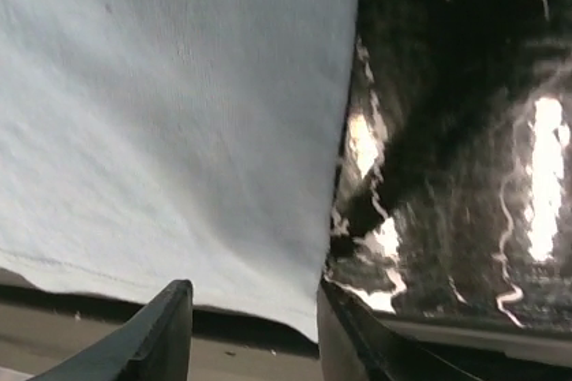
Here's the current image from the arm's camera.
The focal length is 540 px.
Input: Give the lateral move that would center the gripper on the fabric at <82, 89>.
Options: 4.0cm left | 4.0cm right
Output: 4.0cm left
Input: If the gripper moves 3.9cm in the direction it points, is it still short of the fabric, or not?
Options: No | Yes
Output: No
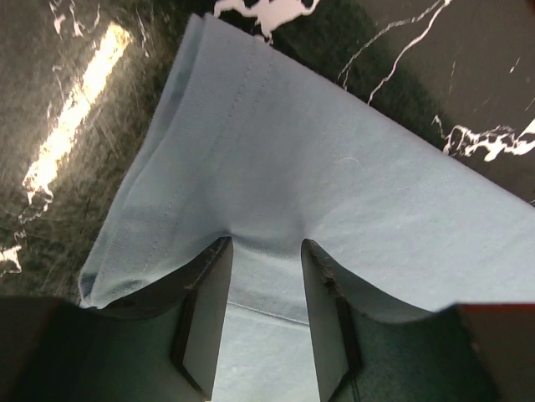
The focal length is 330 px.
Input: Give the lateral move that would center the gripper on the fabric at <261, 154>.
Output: 0.1cm left
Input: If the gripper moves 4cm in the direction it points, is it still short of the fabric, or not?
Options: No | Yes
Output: No
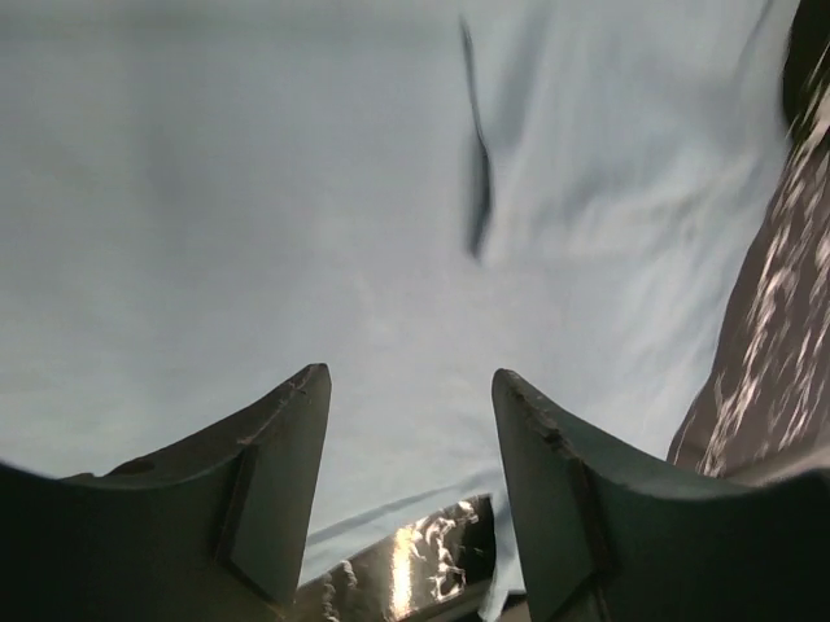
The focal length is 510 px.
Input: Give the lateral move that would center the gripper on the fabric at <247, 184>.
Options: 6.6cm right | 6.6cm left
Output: 6.6cm left
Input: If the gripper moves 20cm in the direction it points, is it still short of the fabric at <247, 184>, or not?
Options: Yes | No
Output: No
